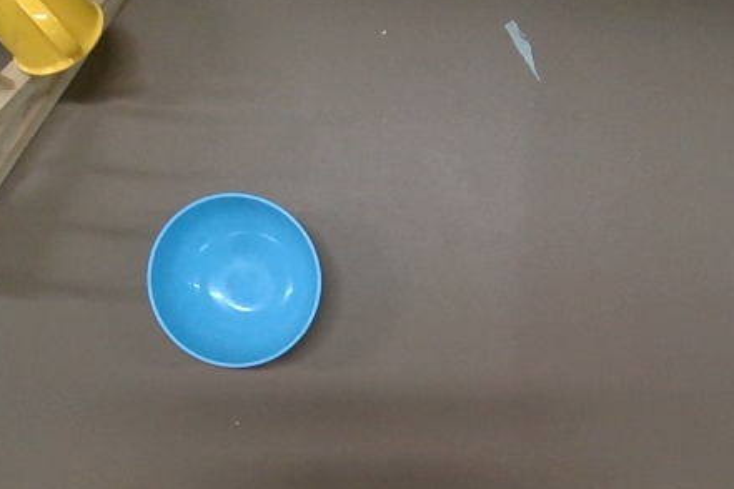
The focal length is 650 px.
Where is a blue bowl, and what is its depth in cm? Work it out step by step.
Location: (233, 268)
Endpoints: (234, 193), (234, 366)
Size in the image = 366 - 193 = 173 px
True size ≈ 13.6 cm
Depth = focal length * true size / size in the image = 650 * 13.6 / 173 = 51.1 cm
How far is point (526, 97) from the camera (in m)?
0.536
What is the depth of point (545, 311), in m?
0.552
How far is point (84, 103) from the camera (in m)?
0.535
